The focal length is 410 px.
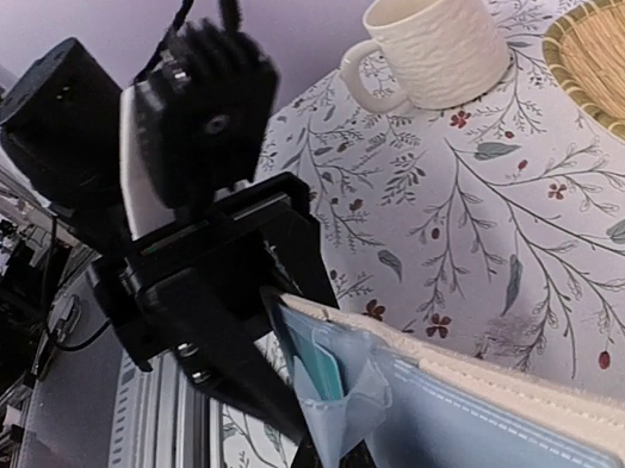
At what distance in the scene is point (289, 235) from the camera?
159 mm

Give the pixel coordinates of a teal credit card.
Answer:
(332,367)

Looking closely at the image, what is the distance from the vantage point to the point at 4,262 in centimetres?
286.8

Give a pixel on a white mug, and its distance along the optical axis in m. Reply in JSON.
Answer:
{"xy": [433, 30], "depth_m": 0.248}

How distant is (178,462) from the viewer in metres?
0.270

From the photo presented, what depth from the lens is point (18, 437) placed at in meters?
0.518

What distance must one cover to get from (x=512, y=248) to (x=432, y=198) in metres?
0.073

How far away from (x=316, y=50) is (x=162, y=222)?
1.442 ft

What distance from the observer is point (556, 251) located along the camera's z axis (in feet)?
0.605

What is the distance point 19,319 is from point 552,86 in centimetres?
365.8

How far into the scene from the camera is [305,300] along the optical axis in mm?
133

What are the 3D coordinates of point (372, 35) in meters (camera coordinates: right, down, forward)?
(0.045, -0.152, 0.282)

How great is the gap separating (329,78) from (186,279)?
0.405 m

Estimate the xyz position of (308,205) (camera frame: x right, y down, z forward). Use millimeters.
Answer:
(-2, -13, 185)

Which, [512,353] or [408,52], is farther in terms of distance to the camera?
[408,52]

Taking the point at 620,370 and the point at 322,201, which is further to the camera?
the point at 322,201

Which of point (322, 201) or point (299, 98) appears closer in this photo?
point (322, 201)

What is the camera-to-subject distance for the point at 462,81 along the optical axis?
275 millimetres

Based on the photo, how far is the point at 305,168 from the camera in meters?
0.387
